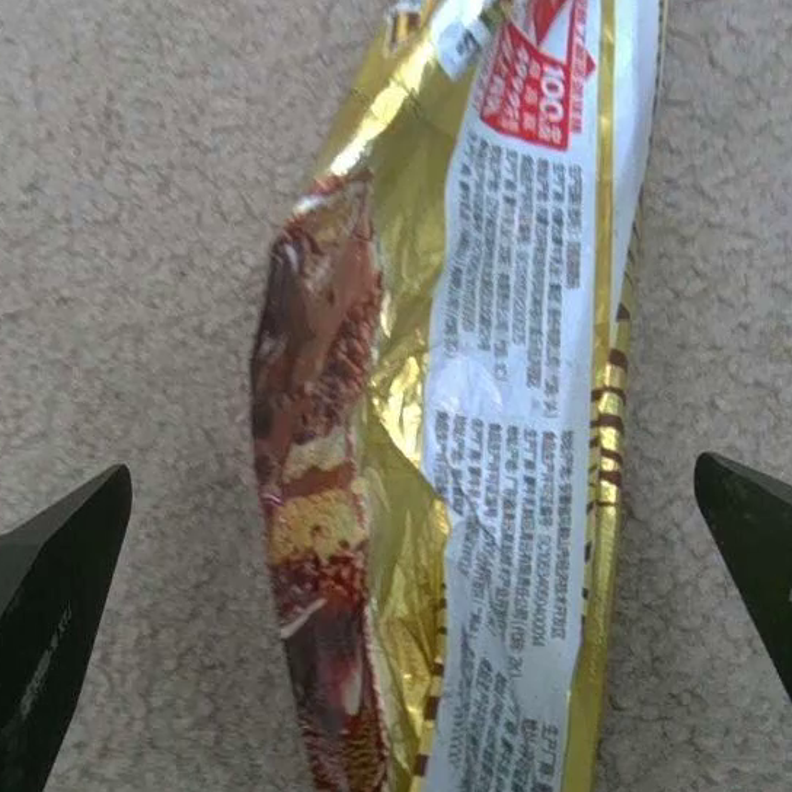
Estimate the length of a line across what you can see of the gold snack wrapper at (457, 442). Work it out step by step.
Real span ≈ 6.8 cm
Opposite edges: (251, 425), (622, 456)
Apparent span = √((622 − 251)² + (456 − 425)²) = 372 px
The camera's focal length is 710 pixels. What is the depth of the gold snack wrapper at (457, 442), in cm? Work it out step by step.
Depth = focal length × real span ÷ apparent span = 710 × 6.8 ÷ 372 = 13.0 cm
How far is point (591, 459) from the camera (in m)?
0.131
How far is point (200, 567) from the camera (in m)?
0.150
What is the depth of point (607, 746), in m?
0.133
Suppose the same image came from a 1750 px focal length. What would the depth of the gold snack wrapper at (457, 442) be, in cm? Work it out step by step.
Depth = focal length × real span ÷ apparent span = 1750 × 6.8 ÷ 372 = 32.0 cm
